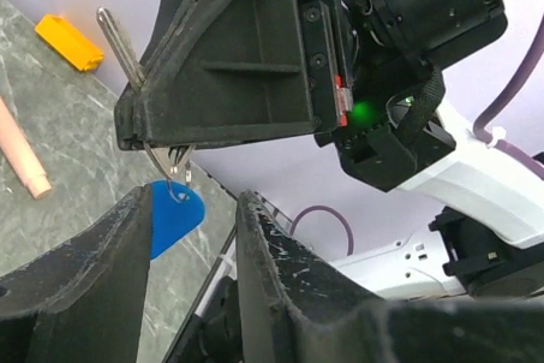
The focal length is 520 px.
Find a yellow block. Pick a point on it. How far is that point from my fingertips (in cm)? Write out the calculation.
Where the fingertips would meet: at (193, 199), depth ~ 14.9 cm
Yellow block: at (55, 29), depth ~ 81.3 cm
Ahead = object depth - fingertip depth = 81.3 - 14.9 = 66.4 cm
Right of the fingertips ~ -24.4 cm
Down from the fingertips ~ -18.8 cm
Distance = sqrt(ahead**2 + right**2 + down**2) = sqrt(66.4**2 + (-24.4)**2 + (-18.8)**2) = 73.2 cm
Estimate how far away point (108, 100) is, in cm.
83.7
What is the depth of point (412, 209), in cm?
80.2
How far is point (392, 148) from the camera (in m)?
0.30
